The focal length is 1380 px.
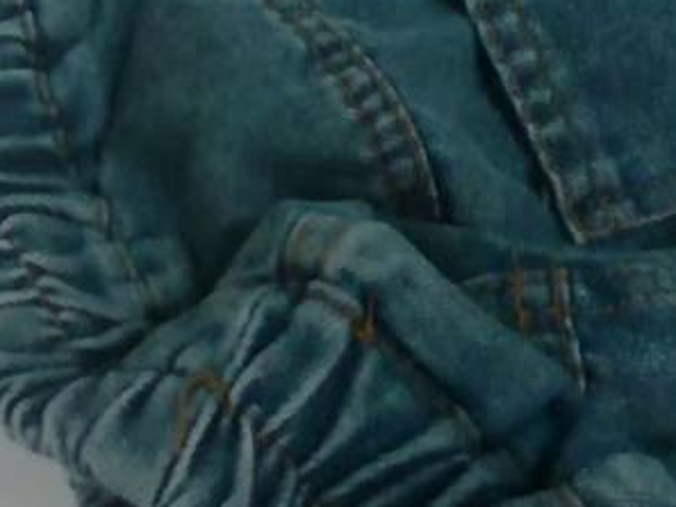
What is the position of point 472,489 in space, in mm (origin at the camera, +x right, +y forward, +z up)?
(23, 244, -41)

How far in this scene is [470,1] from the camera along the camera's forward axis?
0.927 ft

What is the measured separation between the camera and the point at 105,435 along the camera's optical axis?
0.810ft

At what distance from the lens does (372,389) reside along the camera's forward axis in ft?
0.811

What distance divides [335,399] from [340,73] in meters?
0.066

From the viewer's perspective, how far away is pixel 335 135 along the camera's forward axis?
0.871ft

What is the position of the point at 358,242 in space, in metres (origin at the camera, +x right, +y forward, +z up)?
(0.004, 0.255, 0.002)

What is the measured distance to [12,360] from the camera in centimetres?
26.3

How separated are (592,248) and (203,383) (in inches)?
3.19

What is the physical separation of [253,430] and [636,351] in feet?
0.242

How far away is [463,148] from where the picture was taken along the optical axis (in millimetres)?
271

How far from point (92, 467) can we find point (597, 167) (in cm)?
11.3

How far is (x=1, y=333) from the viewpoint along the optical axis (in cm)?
26.4

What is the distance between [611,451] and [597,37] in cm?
8.4

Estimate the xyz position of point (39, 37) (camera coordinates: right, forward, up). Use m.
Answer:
(-0.061, 0.279, 0.044)

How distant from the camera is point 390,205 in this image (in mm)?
264

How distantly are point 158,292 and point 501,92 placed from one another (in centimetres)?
8.0

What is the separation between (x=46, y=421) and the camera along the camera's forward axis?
257 mm
